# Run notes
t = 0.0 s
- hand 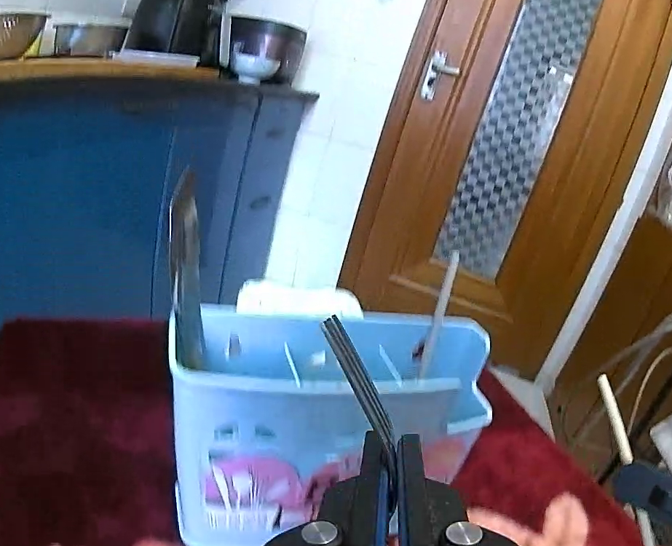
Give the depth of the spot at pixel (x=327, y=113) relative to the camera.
Roughly 1552 mm
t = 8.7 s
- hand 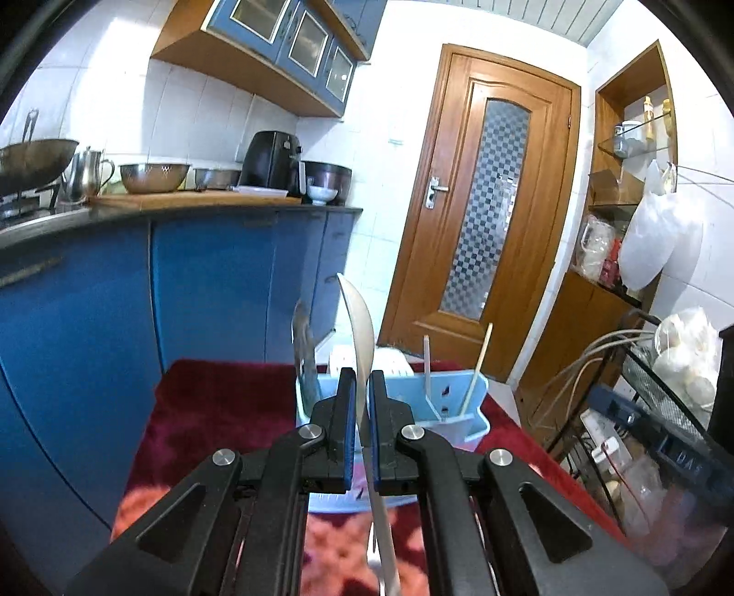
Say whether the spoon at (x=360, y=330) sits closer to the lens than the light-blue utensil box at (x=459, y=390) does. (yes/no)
Yes
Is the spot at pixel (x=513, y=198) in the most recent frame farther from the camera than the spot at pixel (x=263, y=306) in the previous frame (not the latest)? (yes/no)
Yes
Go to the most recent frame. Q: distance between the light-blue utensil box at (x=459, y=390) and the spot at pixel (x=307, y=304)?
Roughly 1084 mm
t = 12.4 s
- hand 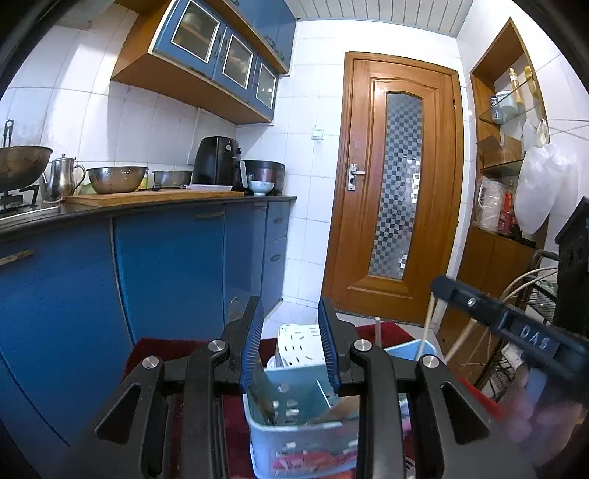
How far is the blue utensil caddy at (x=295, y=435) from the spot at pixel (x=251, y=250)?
Roughly 1021 mm
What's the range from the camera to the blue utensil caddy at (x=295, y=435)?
Roughly 112 mm
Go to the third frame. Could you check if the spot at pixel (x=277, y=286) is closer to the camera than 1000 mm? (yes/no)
No
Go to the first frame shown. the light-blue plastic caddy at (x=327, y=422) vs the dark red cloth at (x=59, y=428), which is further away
The dark red cloth
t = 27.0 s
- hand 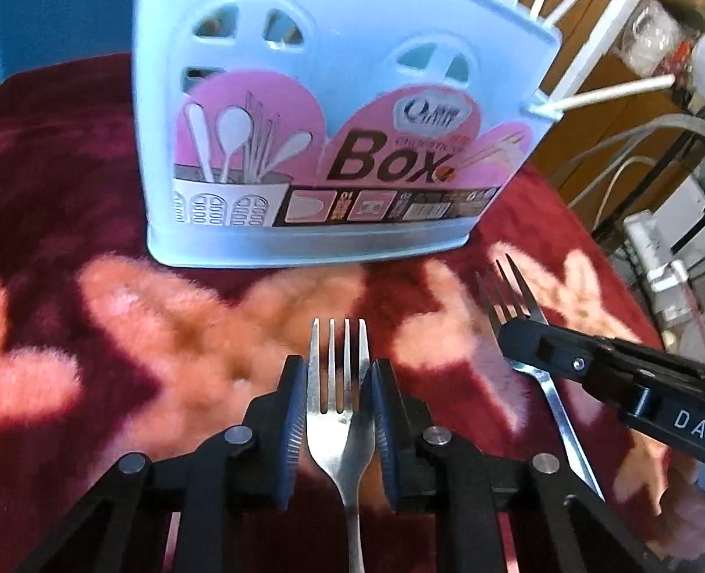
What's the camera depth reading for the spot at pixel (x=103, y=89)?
Roughly 204 mm
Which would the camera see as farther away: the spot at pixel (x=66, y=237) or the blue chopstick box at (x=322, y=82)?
The spot at pixel (x=66, y=237)
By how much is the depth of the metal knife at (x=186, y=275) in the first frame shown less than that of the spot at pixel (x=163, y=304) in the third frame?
367 mm
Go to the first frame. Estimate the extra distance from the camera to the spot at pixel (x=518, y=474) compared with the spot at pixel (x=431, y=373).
Roughly 60 mm
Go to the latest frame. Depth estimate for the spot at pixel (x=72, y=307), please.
Roughly 116 mm
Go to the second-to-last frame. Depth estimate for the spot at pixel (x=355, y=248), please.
Roughly 1504 mm
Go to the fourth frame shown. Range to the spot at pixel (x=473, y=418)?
Roughly 148 mm
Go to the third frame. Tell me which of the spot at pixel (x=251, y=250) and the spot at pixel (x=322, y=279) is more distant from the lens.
The spot at pixel (x=322, y=279)
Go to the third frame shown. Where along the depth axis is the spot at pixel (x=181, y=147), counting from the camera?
Roughly 1107 mm
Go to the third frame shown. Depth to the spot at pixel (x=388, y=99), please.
Roughly 1223 mm
